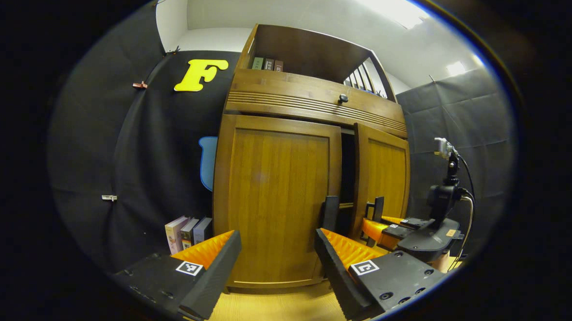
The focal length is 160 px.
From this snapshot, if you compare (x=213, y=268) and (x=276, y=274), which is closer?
(x=213, y=268)

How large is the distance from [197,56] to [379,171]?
119.4 cm

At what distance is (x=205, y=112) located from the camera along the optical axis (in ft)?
2.203

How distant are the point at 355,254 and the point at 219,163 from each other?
27.3 centimetres

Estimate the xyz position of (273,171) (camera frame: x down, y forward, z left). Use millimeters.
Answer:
(25, 307, 25)

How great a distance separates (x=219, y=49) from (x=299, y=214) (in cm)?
125.0

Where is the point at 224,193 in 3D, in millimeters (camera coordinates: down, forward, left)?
(73, 275, 116)

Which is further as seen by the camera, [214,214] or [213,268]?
[214,214]

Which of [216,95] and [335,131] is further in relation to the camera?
[216,95]

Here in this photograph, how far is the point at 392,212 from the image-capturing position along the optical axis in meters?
0.333

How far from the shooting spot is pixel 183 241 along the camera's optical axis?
1.106 ft

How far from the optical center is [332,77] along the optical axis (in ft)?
2.600

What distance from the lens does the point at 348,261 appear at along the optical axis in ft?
0.259

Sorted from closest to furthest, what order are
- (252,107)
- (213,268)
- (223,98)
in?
1. (213,268)
2. (252,107)
3. (223,98)

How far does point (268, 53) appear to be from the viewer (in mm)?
618

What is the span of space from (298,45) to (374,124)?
57.5 cm

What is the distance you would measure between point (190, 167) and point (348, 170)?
0.653m

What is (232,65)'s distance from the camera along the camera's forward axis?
2.473ft

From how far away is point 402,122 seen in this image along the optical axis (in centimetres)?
40.3

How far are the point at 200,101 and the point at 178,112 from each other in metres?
0.134

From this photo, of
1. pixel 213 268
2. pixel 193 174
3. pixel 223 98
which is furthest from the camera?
pixel 223 98

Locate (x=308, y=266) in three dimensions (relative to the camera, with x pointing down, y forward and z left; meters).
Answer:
(0.300, 0.298, -0.060)

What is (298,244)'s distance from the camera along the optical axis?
0.302 meters
